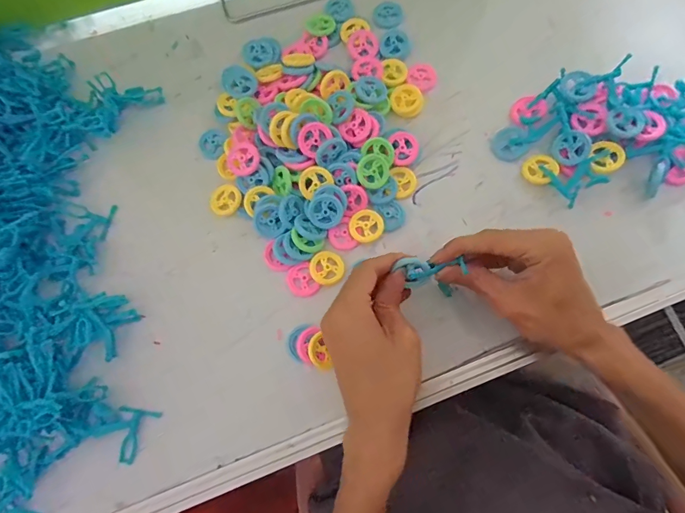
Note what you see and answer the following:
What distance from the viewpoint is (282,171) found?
0.341 metres

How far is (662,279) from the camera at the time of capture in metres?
0.324

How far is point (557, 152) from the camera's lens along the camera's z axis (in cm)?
34.3

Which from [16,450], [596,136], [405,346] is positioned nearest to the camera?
[405,346]

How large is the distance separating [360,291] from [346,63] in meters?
0.241

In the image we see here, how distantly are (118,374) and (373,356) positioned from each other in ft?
0.705

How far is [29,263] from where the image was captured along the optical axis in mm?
324

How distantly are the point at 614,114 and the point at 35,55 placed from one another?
545 millimetres

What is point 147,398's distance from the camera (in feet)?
1.074

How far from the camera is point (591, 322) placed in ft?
0.864

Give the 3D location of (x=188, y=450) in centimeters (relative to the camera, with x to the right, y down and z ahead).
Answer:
(-13.6, 17.2, 34.4)

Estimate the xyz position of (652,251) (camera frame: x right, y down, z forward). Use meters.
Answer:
(0.264, -0.004, 0.332)

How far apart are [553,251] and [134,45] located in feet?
1.436

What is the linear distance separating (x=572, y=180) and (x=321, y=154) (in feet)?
0.723

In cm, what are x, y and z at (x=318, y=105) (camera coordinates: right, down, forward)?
(-2.1, -13.2, 34.1)

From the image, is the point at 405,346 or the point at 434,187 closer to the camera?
the point at 405,346

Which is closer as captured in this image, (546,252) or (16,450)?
(546,252)

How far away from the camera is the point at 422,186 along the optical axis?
0.355 m

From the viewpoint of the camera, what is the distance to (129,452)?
30.6 cm

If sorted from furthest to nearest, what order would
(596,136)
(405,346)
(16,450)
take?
(596,136) → (16,450) → (405,346)

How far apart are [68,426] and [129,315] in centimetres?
8.9

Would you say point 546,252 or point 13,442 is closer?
point 546,252

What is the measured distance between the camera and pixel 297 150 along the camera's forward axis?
1.118 feet
